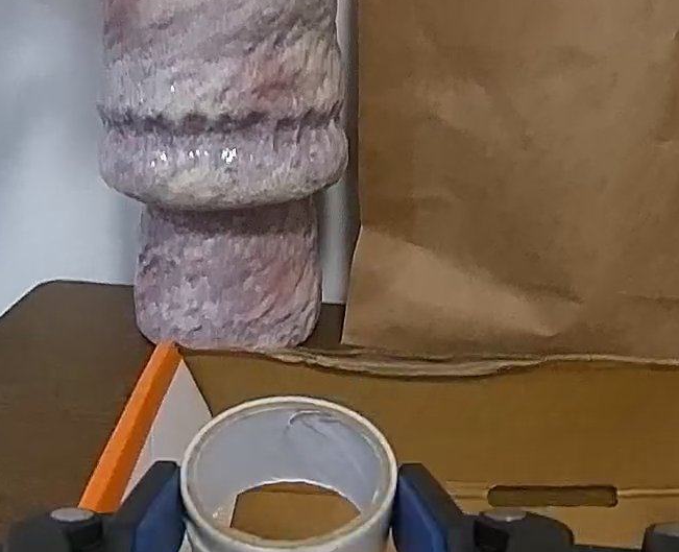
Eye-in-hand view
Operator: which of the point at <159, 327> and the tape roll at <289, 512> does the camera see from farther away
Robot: I think the point at <159, 327>.
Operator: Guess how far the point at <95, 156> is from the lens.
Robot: 0.514 meters.
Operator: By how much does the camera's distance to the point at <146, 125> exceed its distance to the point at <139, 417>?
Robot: It's 0.114 meters farther away.
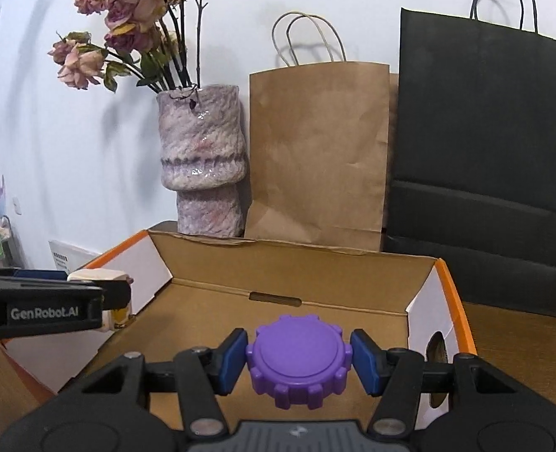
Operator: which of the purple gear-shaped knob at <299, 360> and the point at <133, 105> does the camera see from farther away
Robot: I think the point at <133, 105>.
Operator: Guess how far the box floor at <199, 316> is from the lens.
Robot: 0.310 meters.
